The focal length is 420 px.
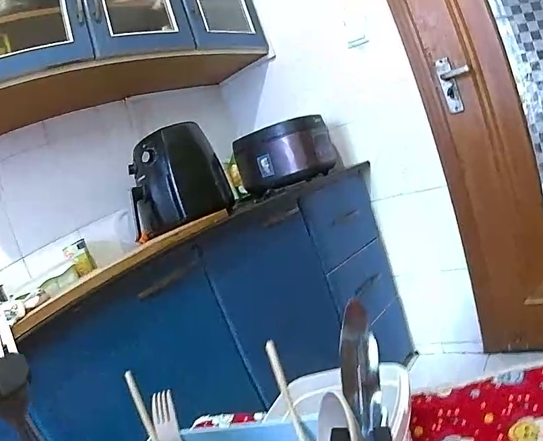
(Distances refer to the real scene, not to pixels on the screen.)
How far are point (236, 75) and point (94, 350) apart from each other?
1.298m

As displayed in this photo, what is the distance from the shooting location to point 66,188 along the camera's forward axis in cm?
117.2

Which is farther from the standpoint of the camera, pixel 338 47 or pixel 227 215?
pixel 338 47

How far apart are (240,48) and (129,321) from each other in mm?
1056

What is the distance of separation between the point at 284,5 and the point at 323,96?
1.340ft

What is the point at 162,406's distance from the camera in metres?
0.286

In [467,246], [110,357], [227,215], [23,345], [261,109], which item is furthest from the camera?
[261,109]

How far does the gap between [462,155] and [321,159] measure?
43.7 cm

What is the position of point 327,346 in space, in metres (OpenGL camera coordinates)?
(0.156, -0.353, -1.116)

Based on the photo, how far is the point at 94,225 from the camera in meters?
1.207

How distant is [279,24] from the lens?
1468mm

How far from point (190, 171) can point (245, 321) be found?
0.438 metres

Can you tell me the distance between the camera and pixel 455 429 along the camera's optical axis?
12.95 inches

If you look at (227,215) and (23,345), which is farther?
(227,215)

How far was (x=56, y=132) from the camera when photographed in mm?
1178

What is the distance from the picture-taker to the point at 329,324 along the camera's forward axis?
1141 millimetres

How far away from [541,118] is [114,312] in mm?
1197

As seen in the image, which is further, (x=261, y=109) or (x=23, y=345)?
(x=261, y=109)

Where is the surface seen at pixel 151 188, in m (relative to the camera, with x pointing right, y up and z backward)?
(-0.324, 0.100, -1.097)

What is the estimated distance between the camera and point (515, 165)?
109.0 centimetres

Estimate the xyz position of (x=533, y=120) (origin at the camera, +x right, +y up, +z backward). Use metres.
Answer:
(0.735, 0.346, -1.027)

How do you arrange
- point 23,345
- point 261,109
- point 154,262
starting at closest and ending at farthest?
point 23,345 → point 154,262 → point 261,109

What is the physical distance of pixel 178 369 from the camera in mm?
764
